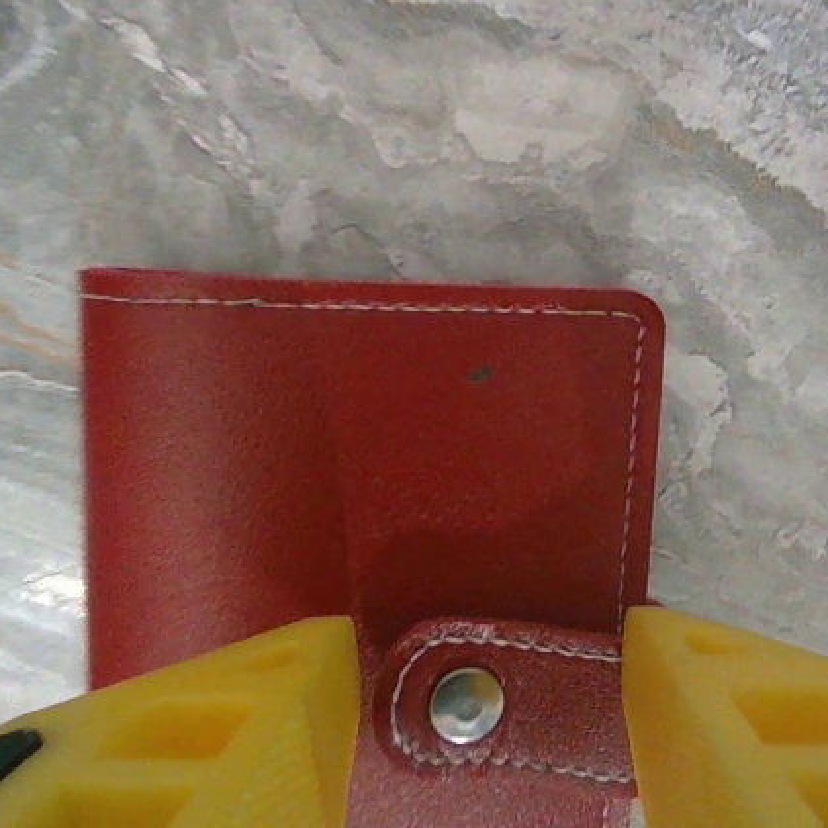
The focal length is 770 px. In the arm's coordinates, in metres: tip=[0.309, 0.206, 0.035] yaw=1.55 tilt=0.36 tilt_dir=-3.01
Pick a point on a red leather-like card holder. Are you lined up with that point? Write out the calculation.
Red leather-like card holder: at (365, 457)
Going straight down, the gripper lands at: (494, 634)
Offset right in the image: about -0.016 m
Offset up in the image: about 0.022 m
Image right, in the arm's axes = (cos(yaw), sin(yaw)) = (cos(1.55), sin(1.55)) = (0.021, 1.000)
Image up, in the arm's axes = (-sin(yaw), cos(yaw)) = (-1.000, 0.021)
Move = offset right * image right + offset up * image up = -0.016 * (0.021, 1.000) + 0.022 * (-1.000, 0.021) = (-0.022, -0.016) m
New position = tip + move = (0.309, 0.206) + (-0.022, -0.016) = (0.287, 0.190) m
Length of the move = sqrt((-0.022)^2 + (-0.016)^2) = 0.027 m
Lined up (within 0.02 m)? 0.027 >= 0.02, so no
